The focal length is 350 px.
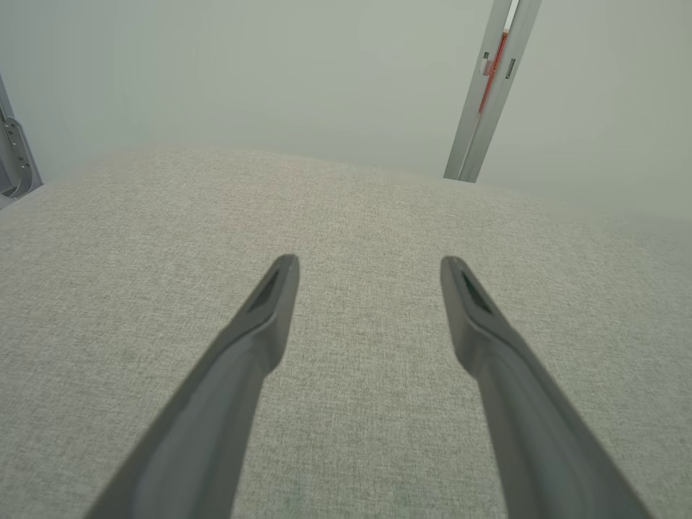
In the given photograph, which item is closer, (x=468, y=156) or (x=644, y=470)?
(x=644, y=470)

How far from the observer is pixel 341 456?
6.78 inches

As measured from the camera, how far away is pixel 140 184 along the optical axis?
348 millimetres

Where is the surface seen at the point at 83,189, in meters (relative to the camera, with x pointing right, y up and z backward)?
(-0.253, 0.067, -0.339)

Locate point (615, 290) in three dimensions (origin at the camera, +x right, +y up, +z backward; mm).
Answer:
(229, -27, -287)

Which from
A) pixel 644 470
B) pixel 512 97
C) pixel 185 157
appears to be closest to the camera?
pixel 644 470

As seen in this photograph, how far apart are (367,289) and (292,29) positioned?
587 mm

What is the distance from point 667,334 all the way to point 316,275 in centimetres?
27.2

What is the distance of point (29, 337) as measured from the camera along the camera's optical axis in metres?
0.202

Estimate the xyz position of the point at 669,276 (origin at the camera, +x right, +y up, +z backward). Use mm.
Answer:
(309, -17, -315)

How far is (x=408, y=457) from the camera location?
0.574 ft

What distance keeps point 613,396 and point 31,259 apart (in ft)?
1.325

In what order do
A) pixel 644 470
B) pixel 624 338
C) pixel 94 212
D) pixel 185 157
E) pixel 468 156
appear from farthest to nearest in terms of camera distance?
pixel 468 156 > pixel 185 157 > pixel 94 212 > pixel 624 338 > pixel 644 470

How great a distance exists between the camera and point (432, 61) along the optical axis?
2.075 ft

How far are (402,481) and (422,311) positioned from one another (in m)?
0.107

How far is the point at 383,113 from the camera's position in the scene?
696mm

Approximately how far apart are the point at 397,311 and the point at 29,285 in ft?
0.808

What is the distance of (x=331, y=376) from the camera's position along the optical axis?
20.2 centimetres

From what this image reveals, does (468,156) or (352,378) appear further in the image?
(468,156)

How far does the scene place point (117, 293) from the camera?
9.12 inches

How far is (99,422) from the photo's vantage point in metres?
0.173

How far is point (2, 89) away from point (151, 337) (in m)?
0.919

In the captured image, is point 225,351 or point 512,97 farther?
point 512,97
